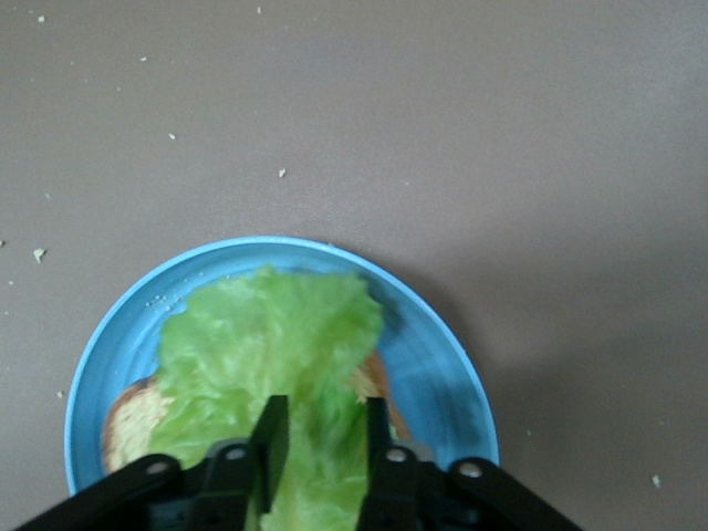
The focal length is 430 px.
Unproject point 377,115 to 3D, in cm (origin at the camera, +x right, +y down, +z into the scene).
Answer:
(1.0, -7.3, 20.7)

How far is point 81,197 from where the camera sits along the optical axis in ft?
0.756

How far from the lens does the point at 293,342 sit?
15.8 cm

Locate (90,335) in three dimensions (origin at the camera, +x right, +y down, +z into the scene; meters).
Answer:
(-0.146, 0.037, 0.232)

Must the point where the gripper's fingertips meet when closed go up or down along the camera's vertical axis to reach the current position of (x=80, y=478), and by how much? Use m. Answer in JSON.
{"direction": "down", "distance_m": 0.047}

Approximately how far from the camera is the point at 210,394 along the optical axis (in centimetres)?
15.6

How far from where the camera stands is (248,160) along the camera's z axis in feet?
0.711

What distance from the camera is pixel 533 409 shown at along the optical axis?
0.656 ft

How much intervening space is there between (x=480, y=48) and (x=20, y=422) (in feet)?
1.034

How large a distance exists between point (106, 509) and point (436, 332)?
13.4 cm

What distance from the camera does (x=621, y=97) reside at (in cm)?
19.1

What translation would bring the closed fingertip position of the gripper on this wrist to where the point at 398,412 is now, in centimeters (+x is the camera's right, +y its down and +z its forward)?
(2.9, 0.4, 2.4)

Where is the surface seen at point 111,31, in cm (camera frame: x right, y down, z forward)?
(-13.1, -12.6, 22.6)

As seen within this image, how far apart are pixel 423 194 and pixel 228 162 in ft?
0.328

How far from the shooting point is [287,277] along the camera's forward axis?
0.557 feet

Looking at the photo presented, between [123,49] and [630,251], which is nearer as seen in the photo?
[630,251]

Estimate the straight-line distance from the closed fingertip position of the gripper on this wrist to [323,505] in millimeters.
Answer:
29

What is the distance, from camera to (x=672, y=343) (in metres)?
0.190

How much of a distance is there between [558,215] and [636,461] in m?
0.119

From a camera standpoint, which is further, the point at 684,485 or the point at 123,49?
the point at 123,49

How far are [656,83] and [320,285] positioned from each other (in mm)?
173

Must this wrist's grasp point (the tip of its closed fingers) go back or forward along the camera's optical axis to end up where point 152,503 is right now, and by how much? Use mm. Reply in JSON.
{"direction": "back", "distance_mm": 63}

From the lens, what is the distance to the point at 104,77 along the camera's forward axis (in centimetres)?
22.7

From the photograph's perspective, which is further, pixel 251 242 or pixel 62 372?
pixel 62 372

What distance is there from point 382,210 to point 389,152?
0.093ft
